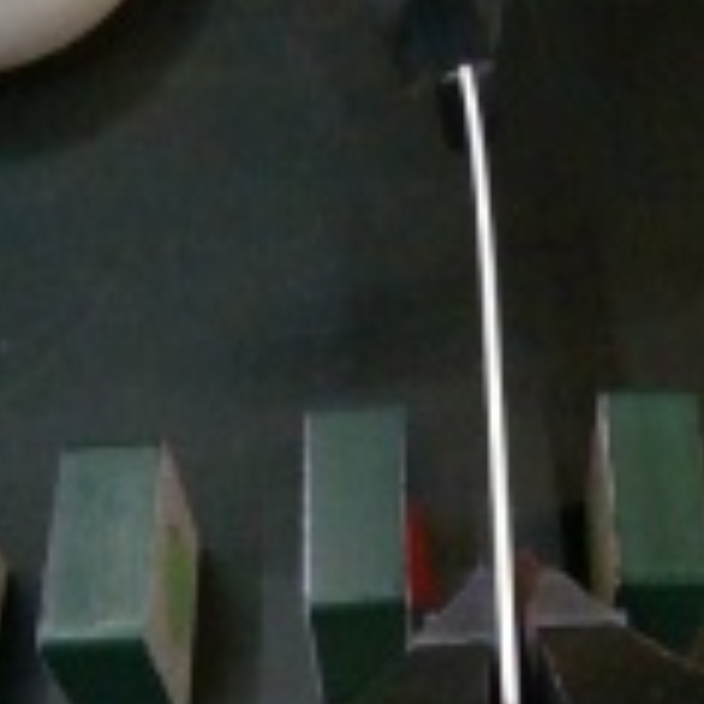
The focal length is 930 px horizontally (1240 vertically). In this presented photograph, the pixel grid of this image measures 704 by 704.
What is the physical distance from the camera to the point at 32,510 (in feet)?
0.709

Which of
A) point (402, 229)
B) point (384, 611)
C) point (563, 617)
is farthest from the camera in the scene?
point (402, 229)

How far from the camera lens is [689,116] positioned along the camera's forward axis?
10.36 inches

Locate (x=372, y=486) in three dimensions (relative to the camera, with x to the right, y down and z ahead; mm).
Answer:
(4, 18, 168)

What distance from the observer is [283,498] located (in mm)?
211

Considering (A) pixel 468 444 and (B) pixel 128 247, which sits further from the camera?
(B) pixel 128 247

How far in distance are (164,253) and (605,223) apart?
11.6 centimetres

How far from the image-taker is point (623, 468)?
0.571ft

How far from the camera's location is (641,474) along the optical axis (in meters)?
0.173

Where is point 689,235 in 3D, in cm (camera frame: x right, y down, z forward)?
(9.0, -2.3, 24.1)

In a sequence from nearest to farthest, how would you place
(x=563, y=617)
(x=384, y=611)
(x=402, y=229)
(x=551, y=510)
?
(x=563, y=617)
(x=384, y=611)
(x=551, y=510)
(x=402, y=229)

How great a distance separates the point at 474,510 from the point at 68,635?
0.087 metres

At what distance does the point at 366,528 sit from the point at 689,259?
0.393 feet

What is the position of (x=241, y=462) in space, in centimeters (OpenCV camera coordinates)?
(-2.5, 1.9, 21.7)

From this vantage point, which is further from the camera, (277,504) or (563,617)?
(277,504)

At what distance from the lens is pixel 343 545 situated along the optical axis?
6.39 inches

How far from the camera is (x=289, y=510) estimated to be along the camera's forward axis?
0.209 meters

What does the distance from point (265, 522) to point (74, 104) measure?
0.125m

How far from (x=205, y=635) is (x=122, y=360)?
2.47 inches

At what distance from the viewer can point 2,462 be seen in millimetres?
223

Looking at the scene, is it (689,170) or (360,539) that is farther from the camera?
(689,170)

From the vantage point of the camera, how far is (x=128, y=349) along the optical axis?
237mm

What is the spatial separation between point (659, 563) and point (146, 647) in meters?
0.092
